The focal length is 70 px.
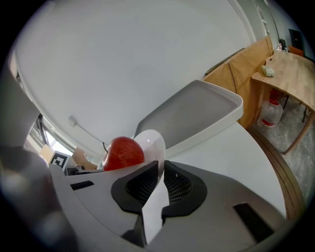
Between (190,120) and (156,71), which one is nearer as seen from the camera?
(190,120)

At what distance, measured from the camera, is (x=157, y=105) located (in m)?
0.526

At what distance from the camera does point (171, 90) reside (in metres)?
0.476

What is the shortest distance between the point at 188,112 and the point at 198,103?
4.5 cm

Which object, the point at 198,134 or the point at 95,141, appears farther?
the point at 95,141

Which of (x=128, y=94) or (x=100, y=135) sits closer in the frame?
(x=128, y=94)

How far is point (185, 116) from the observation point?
9.52 inches

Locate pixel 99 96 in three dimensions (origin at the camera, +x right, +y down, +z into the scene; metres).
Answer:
(-0.424, -0.207, 0.417)

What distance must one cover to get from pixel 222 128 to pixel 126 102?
534 mm

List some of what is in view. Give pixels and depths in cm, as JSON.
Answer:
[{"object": "tray", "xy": [197, 110], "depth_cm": 21.9}]

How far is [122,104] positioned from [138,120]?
169 millimetres

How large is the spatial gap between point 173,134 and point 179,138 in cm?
2.7

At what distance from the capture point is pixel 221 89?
0.524 ft

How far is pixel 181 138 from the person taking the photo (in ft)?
0.664

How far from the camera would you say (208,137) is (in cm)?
14.1

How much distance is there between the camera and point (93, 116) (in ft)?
1.596

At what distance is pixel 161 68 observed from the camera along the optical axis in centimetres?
38.8

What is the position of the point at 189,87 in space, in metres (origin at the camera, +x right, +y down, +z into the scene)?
(0.137, -0.173, 0.306)
